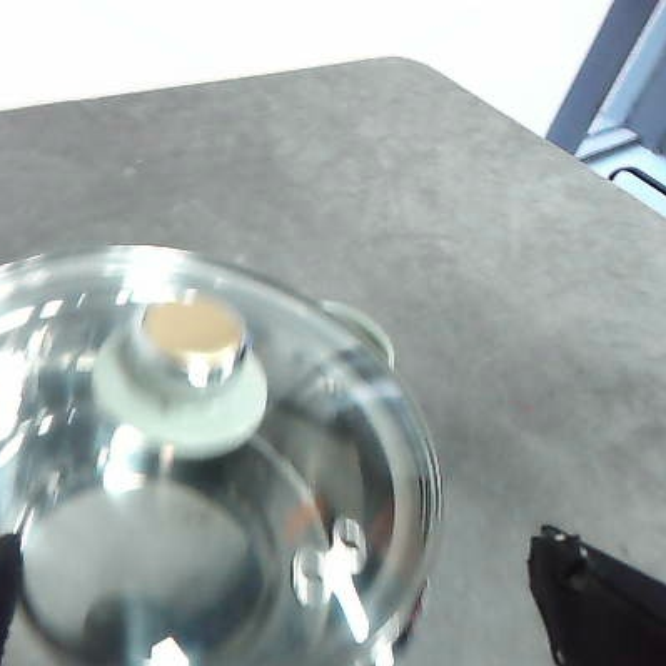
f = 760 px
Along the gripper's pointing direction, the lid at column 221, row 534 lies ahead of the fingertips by 28 cm.
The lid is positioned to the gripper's left.
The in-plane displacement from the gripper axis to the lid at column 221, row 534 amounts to 3 cm left and 16 cm down.
